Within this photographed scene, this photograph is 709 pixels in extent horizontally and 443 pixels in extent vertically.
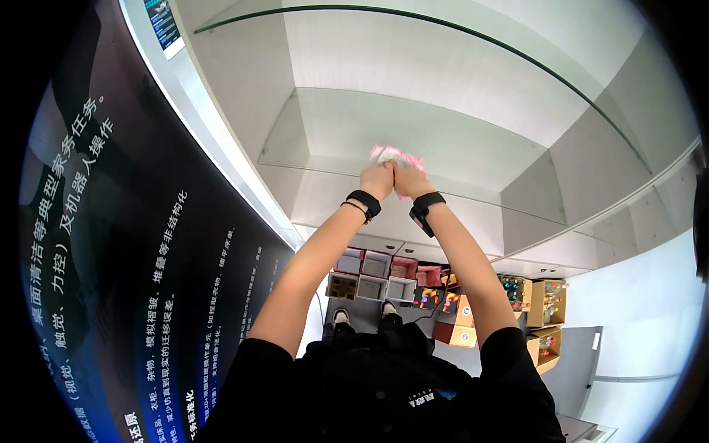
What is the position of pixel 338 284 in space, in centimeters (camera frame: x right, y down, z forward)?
(-17.1, 36.0, 136.2)

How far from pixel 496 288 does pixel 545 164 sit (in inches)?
30.51

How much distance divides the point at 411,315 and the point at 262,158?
1.161 metres

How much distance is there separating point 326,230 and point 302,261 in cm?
6.7

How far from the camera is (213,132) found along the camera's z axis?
329 mm

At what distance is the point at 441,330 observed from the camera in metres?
1.284

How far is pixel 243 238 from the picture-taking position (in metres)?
0.563

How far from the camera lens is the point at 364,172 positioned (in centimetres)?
45.6

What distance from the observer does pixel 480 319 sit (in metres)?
0.261

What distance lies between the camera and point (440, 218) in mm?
359

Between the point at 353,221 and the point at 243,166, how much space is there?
32.4 centimetres

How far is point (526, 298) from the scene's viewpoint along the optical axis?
1345 mm

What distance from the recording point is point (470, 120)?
656mm

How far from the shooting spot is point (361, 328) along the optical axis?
1.317m

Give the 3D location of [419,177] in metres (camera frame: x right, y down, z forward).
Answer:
(0.102, -0.092, 0.422)

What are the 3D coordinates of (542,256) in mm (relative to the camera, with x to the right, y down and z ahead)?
(891, 158, 890)

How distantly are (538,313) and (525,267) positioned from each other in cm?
47.4

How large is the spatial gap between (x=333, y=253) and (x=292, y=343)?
14.3cm
